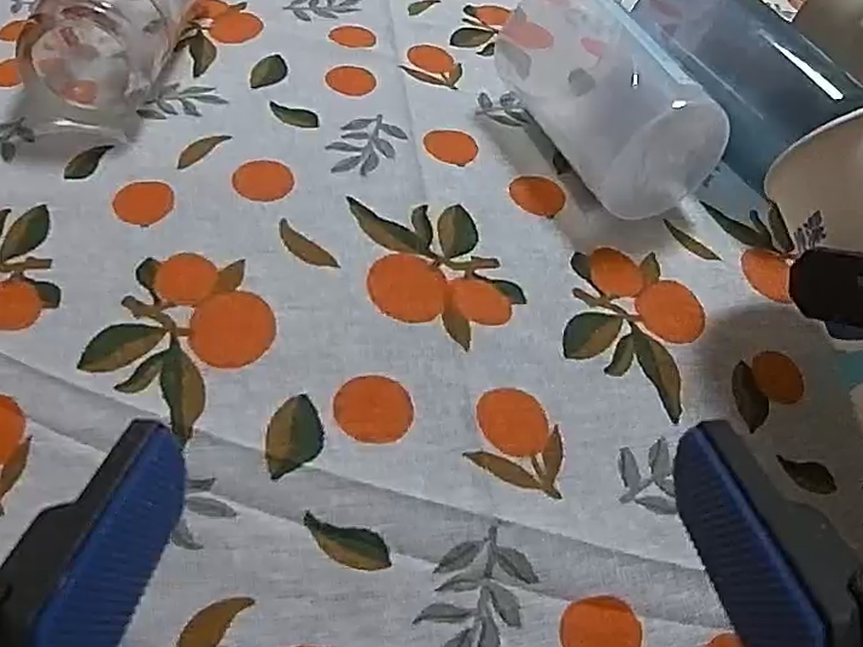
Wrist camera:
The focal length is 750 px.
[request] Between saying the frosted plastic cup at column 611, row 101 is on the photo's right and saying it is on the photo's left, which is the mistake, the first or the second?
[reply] the second
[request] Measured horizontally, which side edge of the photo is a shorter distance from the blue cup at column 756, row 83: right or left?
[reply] right
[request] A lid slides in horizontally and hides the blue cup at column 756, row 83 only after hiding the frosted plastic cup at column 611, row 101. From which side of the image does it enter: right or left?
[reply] left
